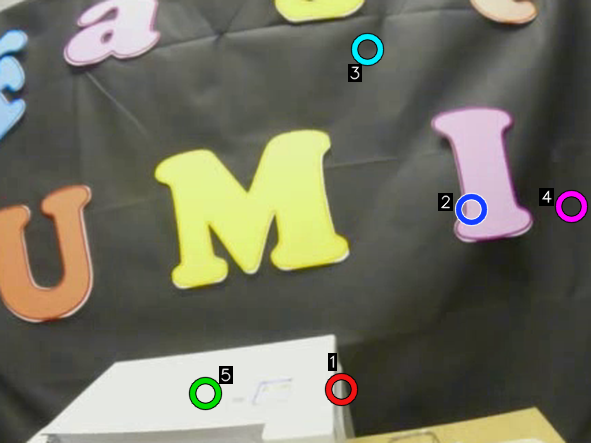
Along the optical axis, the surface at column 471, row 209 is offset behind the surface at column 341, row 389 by 0.225 metres.
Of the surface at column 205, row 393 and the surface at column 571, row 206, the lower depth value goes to the surface at column 205, row 393.
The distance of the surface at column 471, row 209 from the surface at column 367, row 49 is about 0.460 metres.
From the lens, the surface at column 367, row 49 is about 0.905 metres away.
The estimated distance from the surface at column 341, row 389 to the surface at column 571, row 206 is 0.659 metres.
